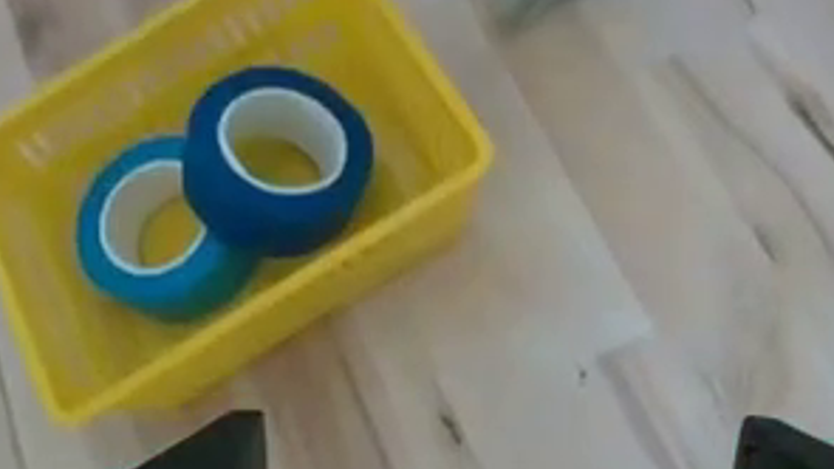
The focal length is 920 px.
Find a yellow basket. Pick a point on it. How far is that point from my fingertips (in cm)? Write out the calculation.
Where the fingertips would meet: pixel (504, 451), depth ≈ 10.9 cm
Yellow basket: pixel (298, 9), depth ≈ 32.3 cm
Ahead = object depth - fingertip depth = 32.3 - 10.9 = 21.4 cm
Right of the fingertips ≈ -5.2 cm
Down from the fingertips ≈ -11.9 cm
Total distance = sqrt(ahead^2 + right^2 + down^2) = sqrt(21.4^2 + (-5.2)^2 + (-11.9)^2) = 25.0 cm
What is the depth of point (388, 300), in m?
0.319
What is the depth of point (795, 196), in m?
0.300
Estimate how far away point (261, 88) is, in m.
0.306
